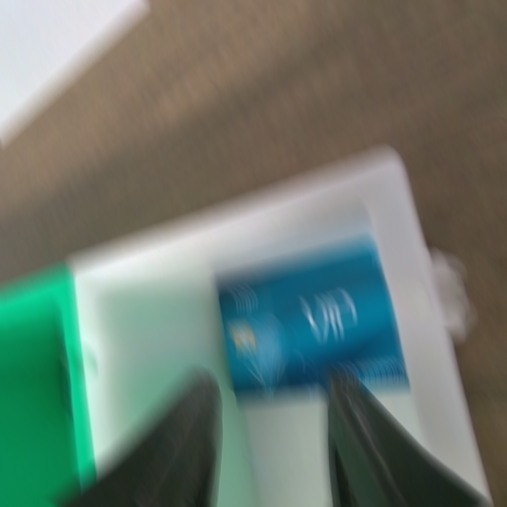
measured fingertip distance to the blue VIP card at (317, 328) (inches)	3.1
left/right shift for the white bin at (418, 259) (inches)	right: 1.3
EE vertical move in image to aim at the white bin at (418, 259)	up
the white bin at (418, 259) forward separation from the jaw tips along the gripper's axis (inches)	0.6
